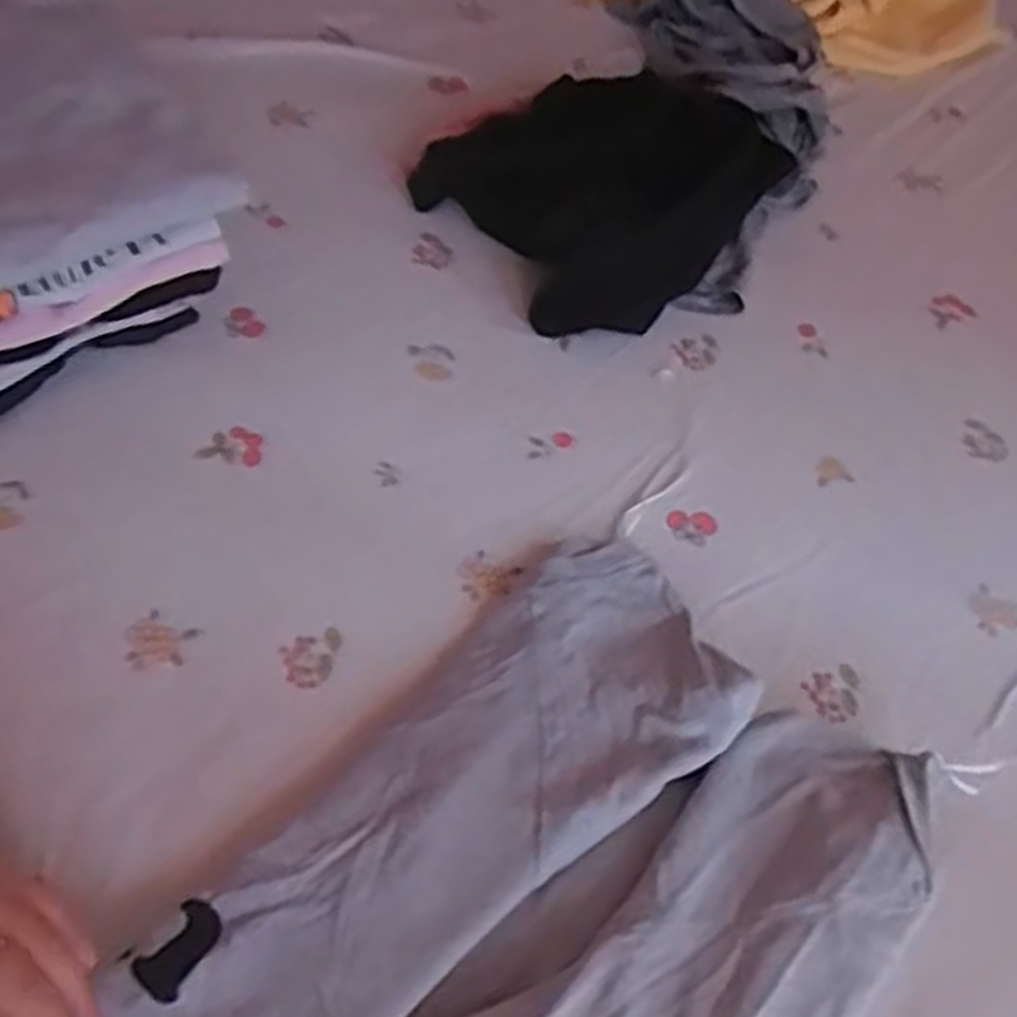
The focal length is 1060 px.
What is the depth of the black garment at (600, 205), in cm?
76.4
